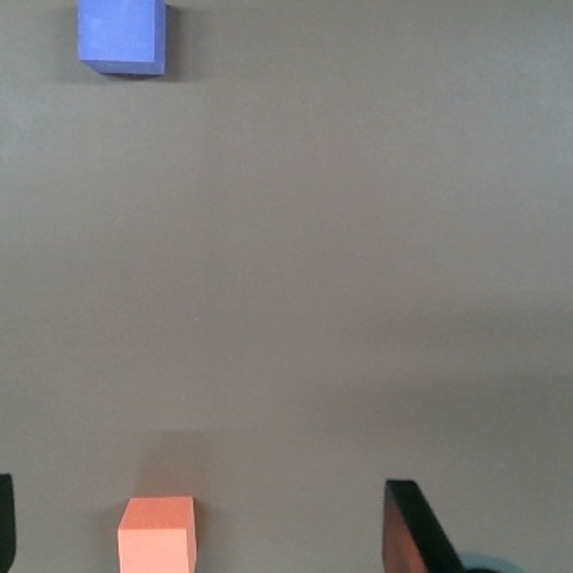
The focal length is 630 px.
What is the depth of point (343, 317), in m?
0.568
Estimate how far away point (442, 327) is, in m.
0.569
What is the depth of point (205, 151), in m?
0.548
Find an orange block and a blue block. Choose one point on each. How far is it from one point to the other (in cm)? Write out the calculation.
Orange block: at (156, 526), depth ≈ 54.6 cm
Blue block: at (120, 12), depth ≈ 47.4 cm
Offset across the image ≈ 42.1 cm
Depth offset = 54.6 − 47.4 = 7.2 cm
Straight-line distance = √(offset across the image² + depth offset²) = √(42.1² + 7.2²) = 42.7 cm
